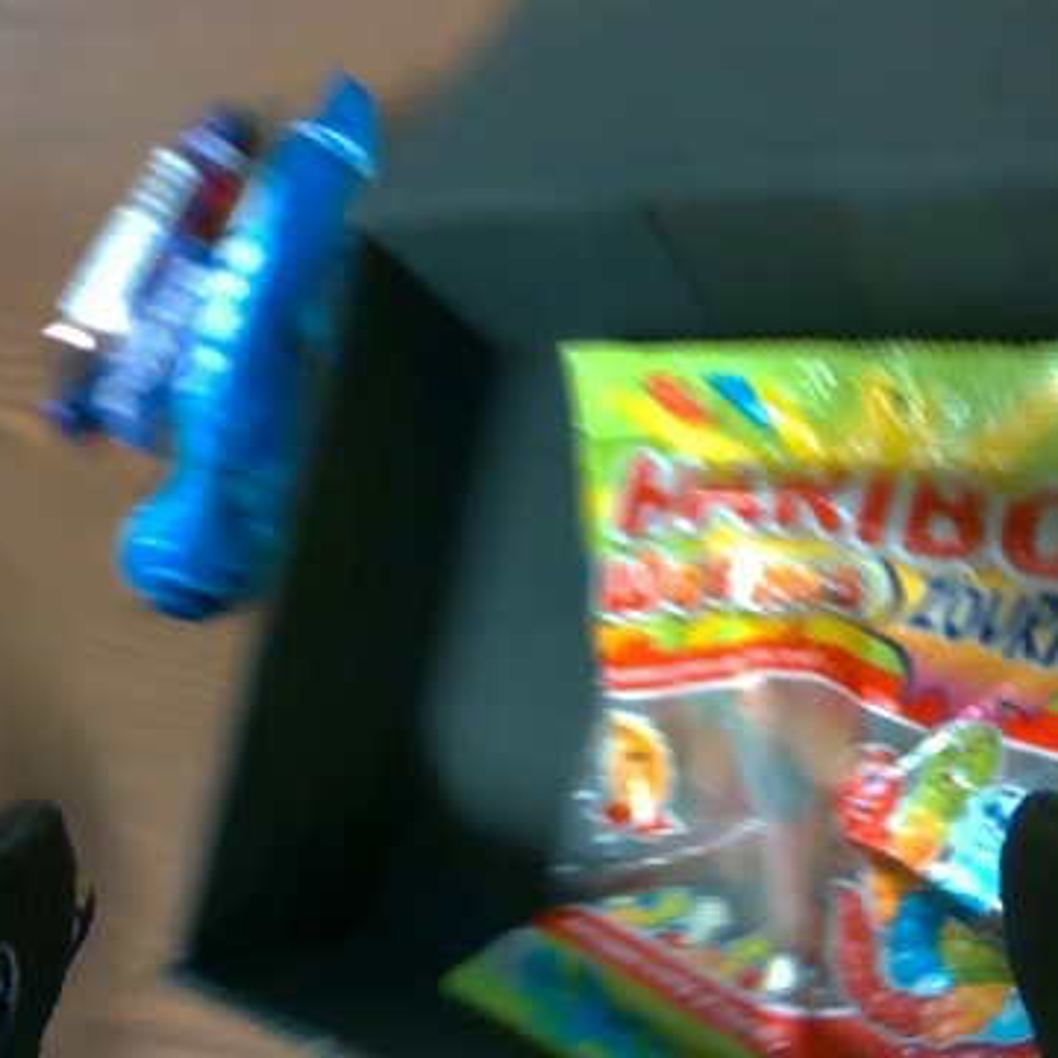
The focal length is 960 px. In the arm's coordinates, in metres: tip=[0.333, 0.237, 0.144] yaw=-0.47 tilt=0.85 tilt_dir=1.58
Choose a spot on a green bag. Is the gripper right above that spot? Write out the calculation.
Green bag: at (871, 706)
Spot straight below the gripper: (805, 850)
Gap right in the picture ≈ 0.016 m
Gap up in the picture ≈ 0.030 m
Picture right, in the arm's axes = (cos(yaw), sin(yaw)) = (cos(-0.47), sin(-0.47)) = (0.892, -0.453)
Picture up, in the arm's axes = (-sin(yaw), cos(yaw)) = (0.453, 0.892)
Move = gap right × picture right + gap up × picture up = 0.016 × (0.892, -0.453) + 0.030 × (0.453, 0.892) = (0.028, 0.020) m
Target = tip + move = (0.333, 0.237) + (0.028, 0.020) = (0.361, 0.257) m
Length of the move = √(0.028² + 0.020²) = 0.034 m
Lined up (within 0.02 m)? 0.034 ≥ 0.02, so no
